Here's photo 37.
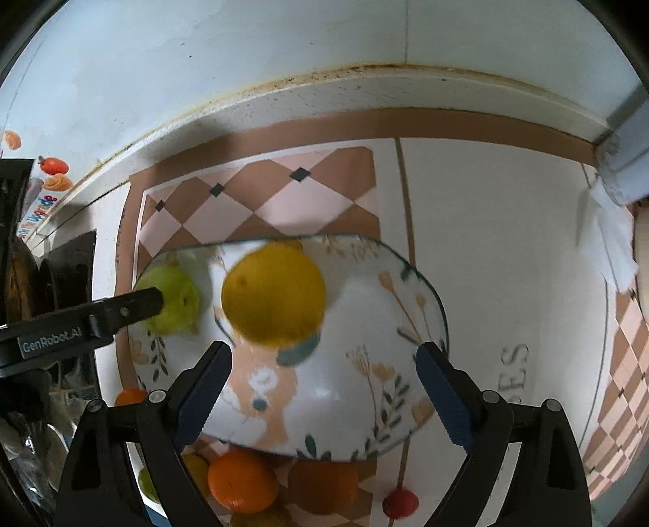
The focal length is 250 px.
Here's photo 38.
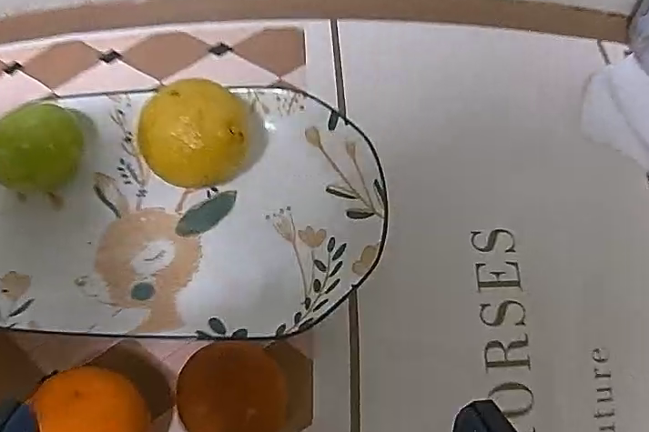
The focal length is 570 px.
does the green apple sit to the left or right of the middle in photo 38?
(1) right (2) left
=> 2
